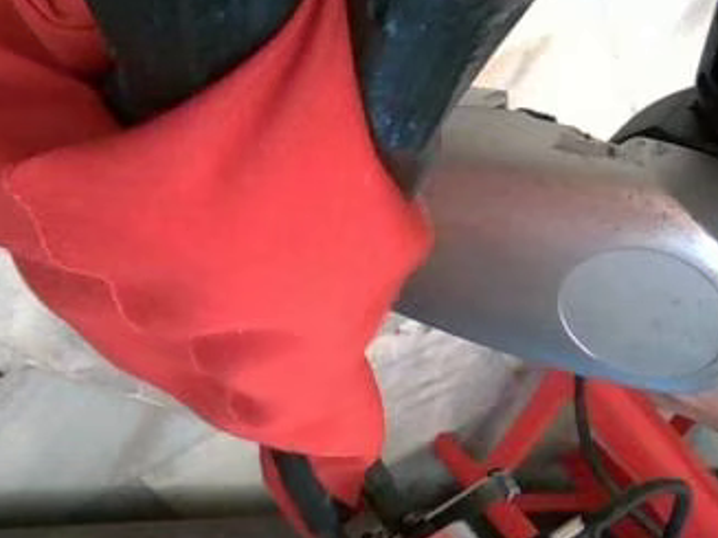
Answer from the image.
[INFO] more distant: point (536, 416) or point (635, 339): point (536, 416)
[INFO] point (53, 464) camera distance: 112.9 centimetres
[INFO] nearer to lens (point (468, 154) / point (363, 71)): point (363, 71)
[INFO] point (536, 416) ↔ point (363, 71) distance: 127.5 centimetres
